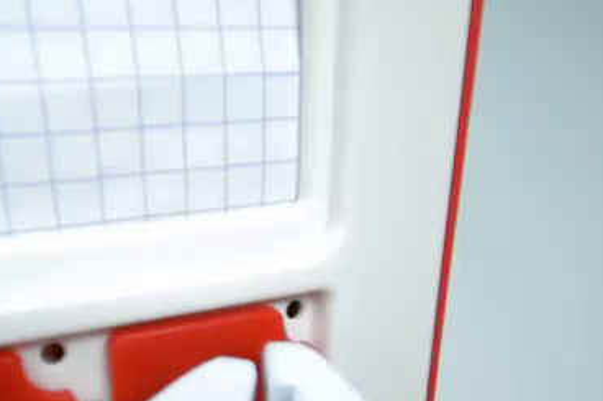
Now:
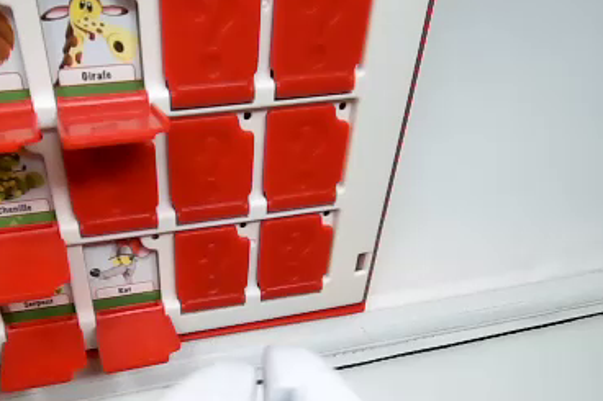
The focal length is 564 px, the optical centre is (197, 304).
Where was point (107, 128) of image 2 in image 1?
out of view
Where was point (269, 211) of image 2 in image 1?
out of view
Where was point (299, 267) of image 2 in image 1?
out of view
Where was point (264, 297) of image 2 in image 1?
out of view
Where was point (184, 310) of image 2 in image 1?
out of view
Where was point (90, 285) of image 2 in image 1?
out of view
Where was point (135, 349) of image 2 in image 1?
out of view
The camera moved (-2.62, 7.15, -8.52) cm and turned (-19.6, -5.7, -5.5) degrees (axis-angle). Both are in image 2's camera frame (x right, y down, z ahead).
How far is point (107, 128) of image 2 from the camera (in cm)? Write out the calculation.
Same point in image 1: out of view, so can't triangulate
Estimated depth ≈ 13.7 cm
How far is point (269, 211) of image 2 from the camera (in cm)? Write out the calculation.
Same point in image 1: out of view, so can't triangulate
Estimated depth ≈ 19.5 cm
